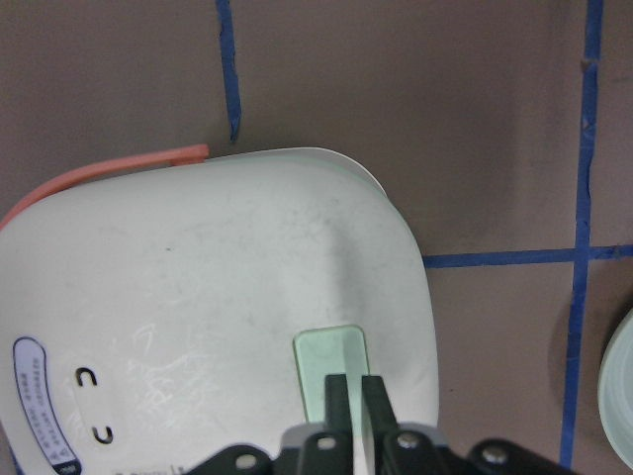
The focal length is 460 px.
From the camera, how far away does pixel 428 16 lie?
0.30m

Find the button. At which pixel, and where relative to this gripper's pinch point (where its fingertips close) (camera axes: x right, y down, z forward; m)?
(331, 356), offset (-0.007, -0.016, 0.005)

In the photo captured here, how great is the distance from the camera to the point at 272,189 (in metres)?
0.16

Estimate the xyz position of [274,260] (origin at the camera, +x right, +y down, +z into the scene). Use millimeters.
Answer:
(-17, 9, 158)

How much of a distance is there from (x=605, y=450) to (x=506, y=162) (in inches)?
10.05

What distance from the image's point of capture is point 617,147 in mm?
313

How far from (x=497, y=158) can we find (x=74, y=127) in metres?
0.31

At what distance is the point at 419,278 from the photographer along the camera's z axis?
0.555 feet

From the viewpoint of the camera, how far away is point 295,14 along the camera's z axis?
308mm

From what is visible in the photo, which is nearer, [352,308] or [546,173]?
[352,308]

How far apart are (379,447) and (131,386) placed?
10.0cm

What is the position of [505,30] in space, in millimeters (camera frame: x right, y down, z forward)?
(121, -135, 301)

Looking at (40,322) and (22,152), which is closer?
(40,322)

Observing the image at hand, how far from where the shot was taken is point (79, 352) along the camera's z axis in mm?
170

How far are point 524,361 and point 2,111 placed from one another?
44.1 cm

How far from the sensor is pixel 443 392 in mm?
369

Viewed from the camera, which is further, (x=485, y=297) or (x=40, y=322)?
(x=485, y=297)

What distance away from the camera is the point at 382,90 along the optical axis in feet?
1.03
